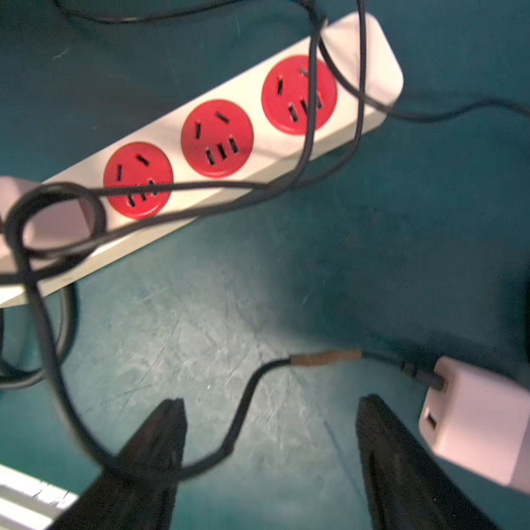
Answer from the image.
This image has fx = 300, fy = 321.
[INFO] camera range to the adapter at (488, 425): 137 millimetres
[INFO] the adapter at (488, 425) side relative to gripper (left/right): right
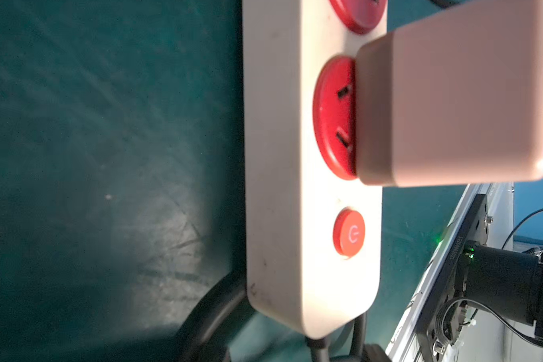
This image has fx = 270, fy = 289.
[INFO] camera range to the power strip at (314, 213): 80 millimetres
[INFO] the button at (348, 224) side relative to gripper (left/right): right
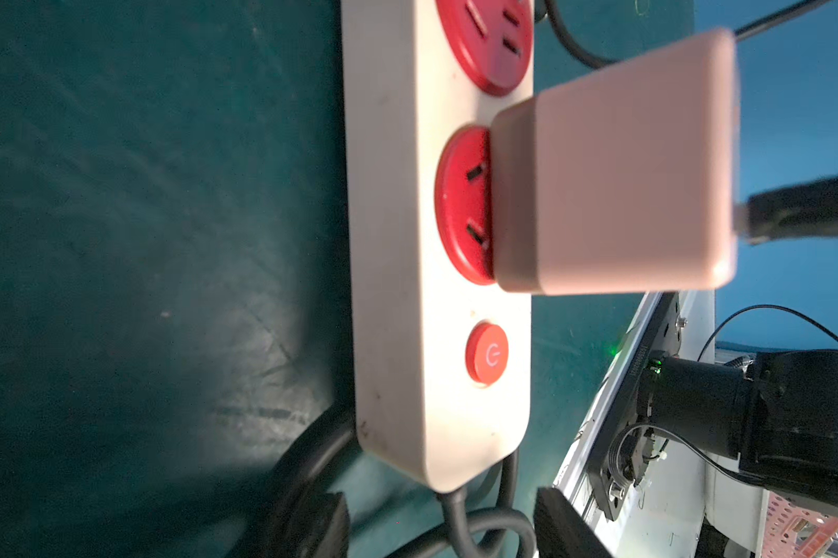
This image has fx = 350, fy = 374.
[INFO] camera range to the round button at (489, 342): 90 millimetres
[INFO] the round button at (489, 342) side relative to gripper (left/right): right
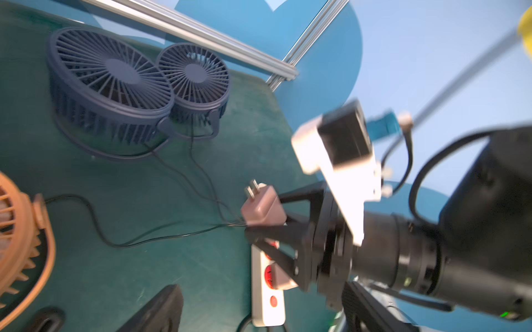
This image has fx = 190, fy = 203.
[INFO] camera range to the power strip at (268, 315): 290 millimetres
